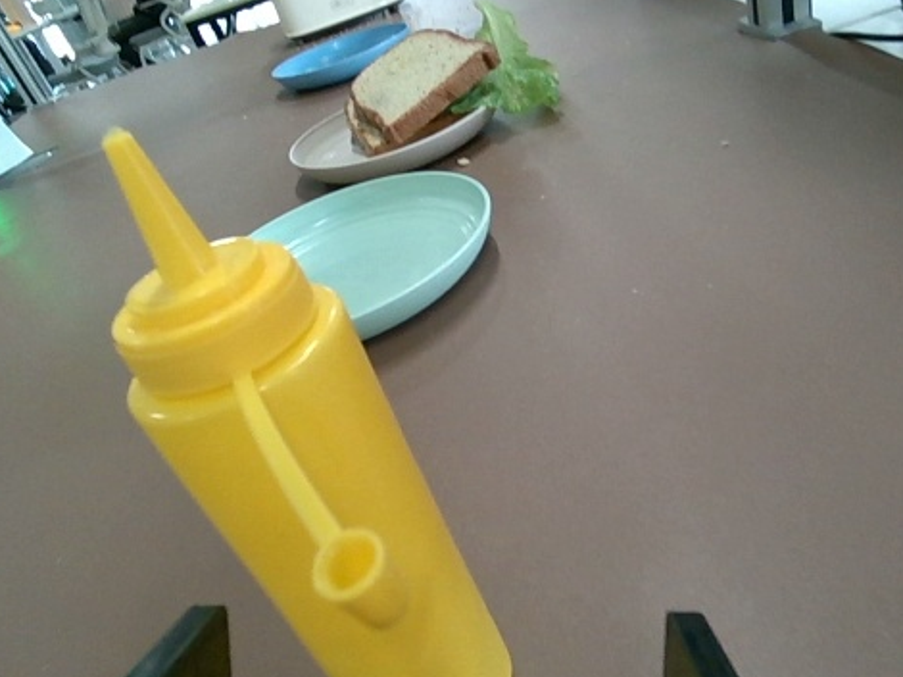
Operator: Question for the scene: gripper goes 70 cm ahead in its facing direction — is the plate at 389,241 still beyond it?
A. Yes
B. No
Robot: B. No
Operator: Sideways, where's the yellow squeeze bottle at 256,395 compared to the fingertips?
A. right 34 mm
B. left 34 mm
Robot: B. left 34 mm
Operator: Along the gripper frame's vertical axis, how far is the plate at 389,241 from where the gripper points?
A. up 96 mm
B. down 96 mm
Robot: A. up 96 mm
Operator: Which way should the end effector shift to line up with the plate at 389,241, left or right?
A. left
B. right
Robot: A. left
